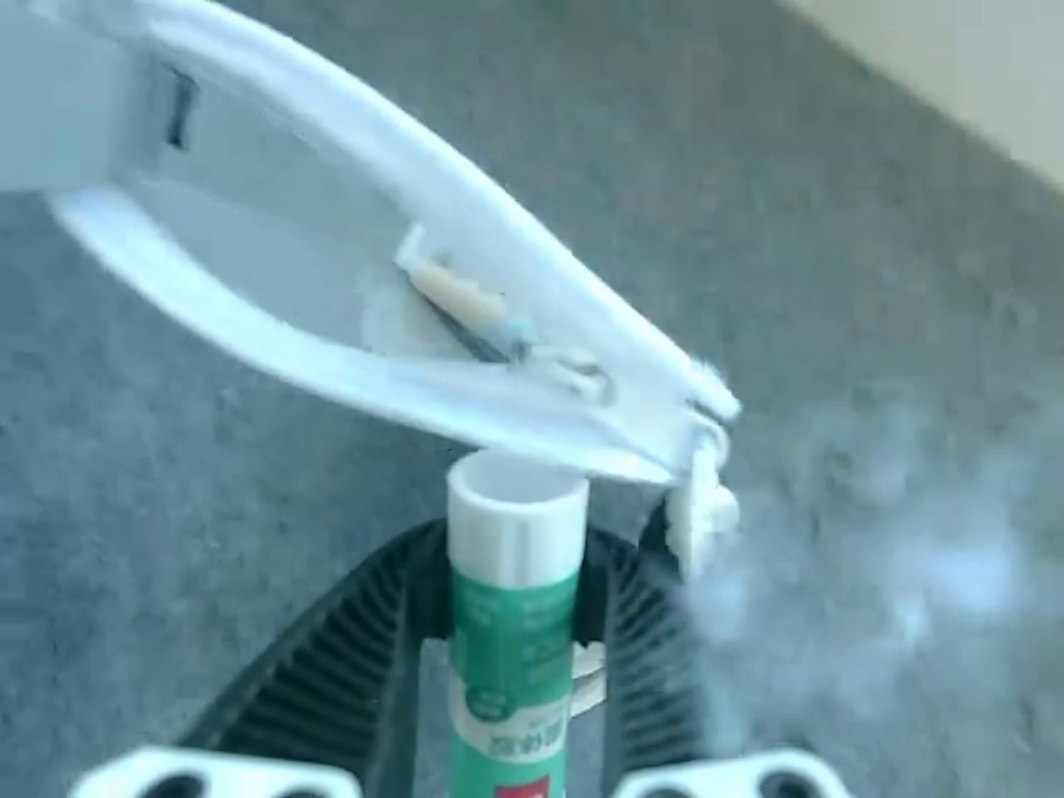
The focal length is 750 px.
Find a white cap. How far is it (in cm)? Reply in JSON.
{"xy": [516, 507], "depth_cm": 10.7}
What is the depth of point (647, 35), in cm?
43.3
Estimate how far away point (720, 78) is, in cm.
41.9
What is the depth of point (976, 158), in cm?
40.6
